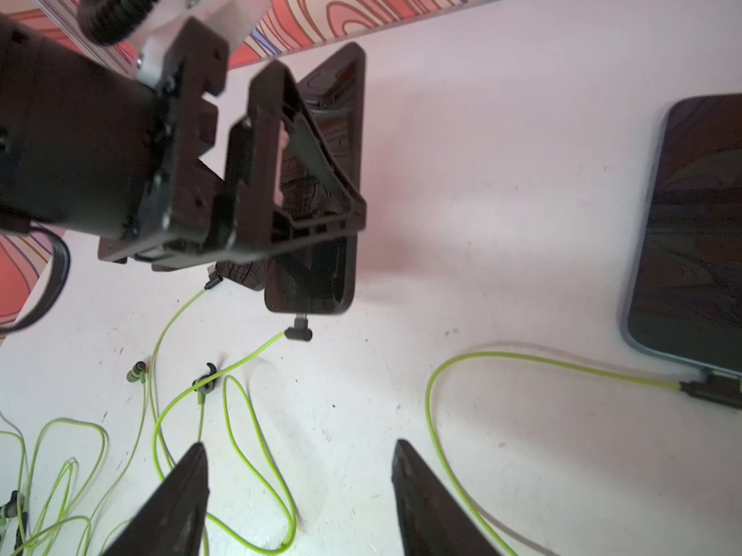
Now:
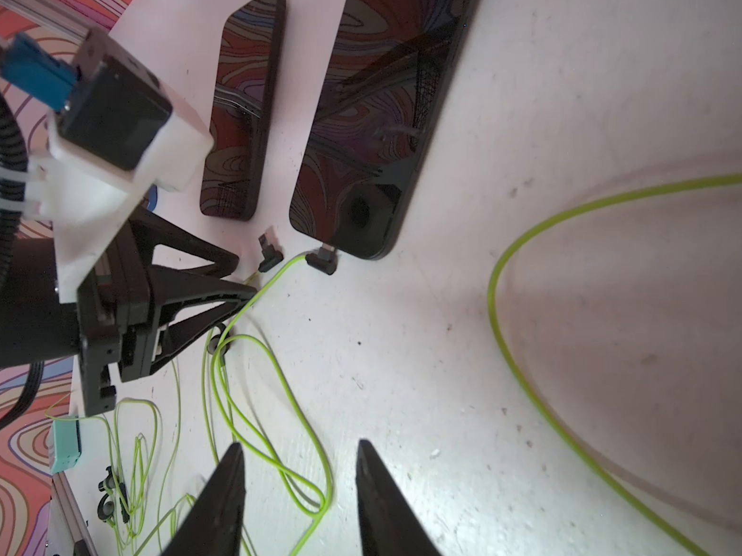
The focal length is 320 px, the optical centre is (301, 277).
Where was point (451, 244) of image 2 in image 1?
[408, 353]
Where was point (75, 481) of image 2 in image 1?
out of view
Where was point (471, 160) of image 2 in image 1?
[426, 306]
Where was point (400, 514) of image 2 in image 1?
on the gripper
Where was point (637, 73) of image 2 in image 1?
[509, 294]
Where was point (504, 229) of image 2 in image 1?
[439, 353]
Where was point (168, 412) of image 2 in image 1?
[120, 439]
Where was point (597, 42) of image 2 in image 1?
[495, 271]
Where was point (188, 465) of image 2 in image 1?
[132, 495]
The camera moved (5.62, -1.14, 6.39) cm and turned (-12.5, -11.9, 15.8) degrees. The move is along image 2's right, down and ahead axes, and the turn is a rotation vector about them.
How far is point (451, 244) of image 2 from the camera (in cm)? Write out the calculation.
Same point in image 1: (408, 353)
Lens distortion: small
With the camera's turn undone = (408, 353) rotated by (12.5, 11.9, -15.8) degrees = (494, 242)
Disparity in x = 494 - 451 = 43 px
Pixels from centre = 494 - 301 = 193 px
Depth = (focal length * move right - pixels from centre * move ahead) / disparity = (320 * 5.62 - 193 * 6.39) / 43 = (1798.4 - 1233.27) / 43 = 565.13 / 43 = 13.1 cm
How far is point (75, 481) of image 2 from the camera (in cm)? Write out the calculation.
Same point in image 1: out of view, so can't triangulate
Estimated depth ~ 49.6 cm
